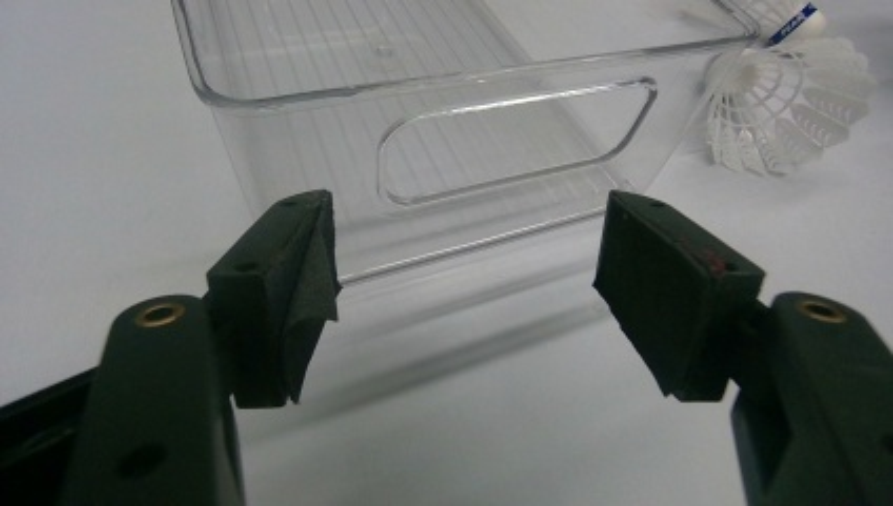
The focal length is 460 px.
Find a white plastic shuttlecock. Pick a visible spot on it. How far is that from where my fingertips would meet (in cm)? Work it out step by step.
Where the fingertips would meet: at (467, 233), depth ~ 10.8 cm
White plastic shuttlecock: at (788, 100), depth ~ 22.5 cm
Forward = object depth - fingertip depth = 22.5 - 10.8 = 11.7 cm
Right of the fingertips ~ 16.5 cm
Down from the fingertips ~ -7.2 cm
Straight-line distance = sqrt(forward**2 + right**2 + down**2) = sqrt(11.7**2 + 16.5**2 + (-7.2)**2) = 21.5 cm
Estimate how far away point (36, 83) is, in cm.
19.9
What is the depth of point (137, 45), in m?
0.223
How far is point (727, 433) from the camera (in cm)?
14.7
